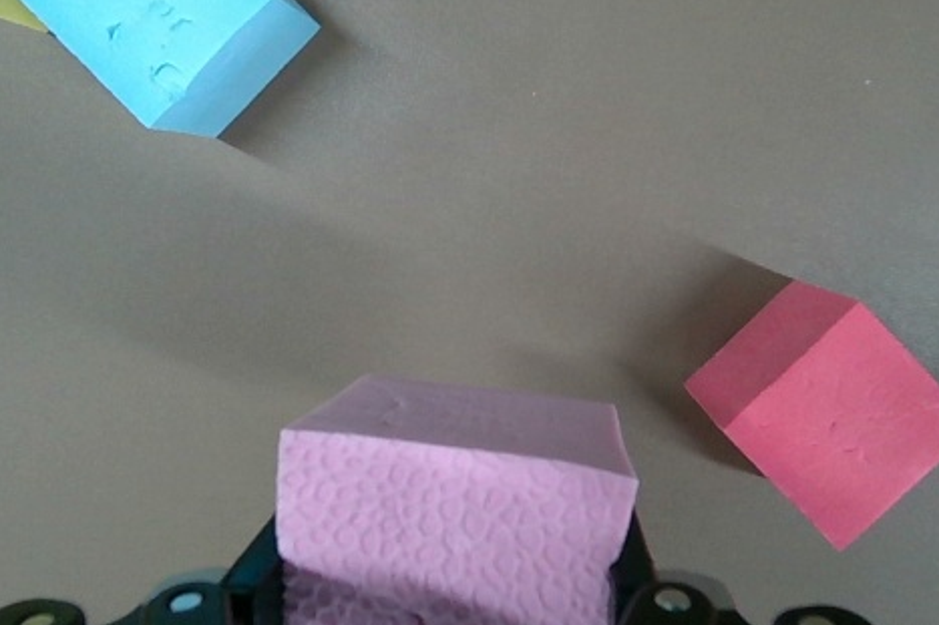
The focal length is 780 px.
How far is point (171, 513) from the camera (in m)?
0.325
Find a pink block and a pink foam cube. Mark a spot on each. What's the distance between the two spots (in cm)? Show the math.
Pink block: pixel (813, 388), depth: about 25.3 cm
Pink foam cube: pixel (451, 519), depth: about 12.5 cm
Difference across the image: about 10.9 cm
Depth difference = 25.3 - 12.5 = 12.8 cm
Distance = sqrt(difference across the image^2 + depth difference^2) = sqrt(10.9^2 + 12.8^2) = 16.8 cm
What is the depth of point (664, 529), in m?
0.322
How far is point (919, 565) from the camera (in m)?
0.322
